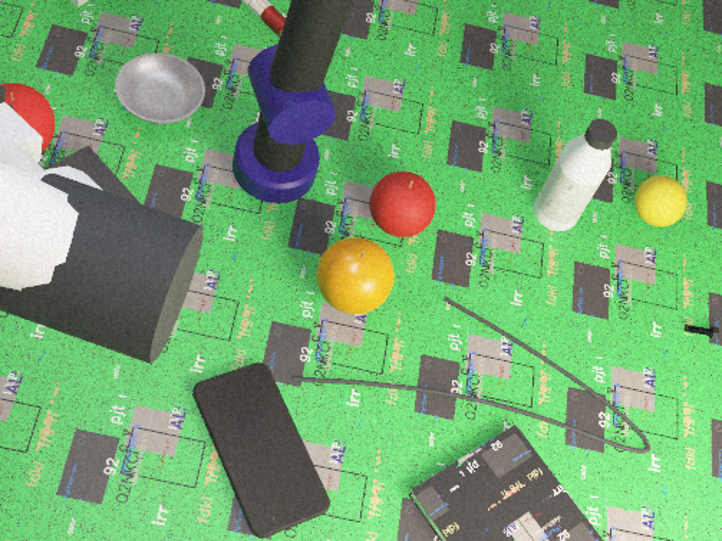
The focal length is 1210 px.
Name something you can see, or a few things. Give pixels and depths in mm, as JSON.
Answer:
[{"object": "phone", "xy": [260, 449], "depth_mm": 1115}, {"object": "ball", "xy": [660, 201], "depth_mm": 1304}, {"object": "bowl", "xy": [160, 88], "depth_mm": 1311}]

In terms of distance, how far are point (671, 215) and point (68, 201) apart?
73.4 centimetres

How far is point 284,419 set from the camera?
1135 mm

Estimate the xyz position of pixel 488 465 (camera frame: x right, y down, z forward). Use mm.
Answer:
(121, 185, 1145)

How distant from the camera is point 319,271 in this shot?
118.4 centimetres

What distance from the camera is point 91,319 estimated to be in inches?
31.65

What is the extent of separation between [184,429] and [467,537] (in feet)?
0.911

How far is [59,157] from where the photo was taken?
124.6 centimetres

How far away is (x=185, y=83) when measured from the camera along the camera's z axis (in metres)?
1.315

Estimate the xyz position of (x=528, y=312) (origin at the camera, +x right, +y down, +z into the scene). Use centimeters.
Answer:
(17.5, 4.3, 125.8)

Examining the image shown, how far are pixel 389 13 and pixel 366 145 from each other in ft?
0.667

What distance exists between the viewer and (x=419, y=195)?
4.036 feet

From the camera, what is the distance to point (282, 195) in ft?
4.107

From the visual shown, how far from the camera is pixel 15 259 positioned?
2.566ft

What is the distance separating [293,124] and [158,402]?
0.962 feet
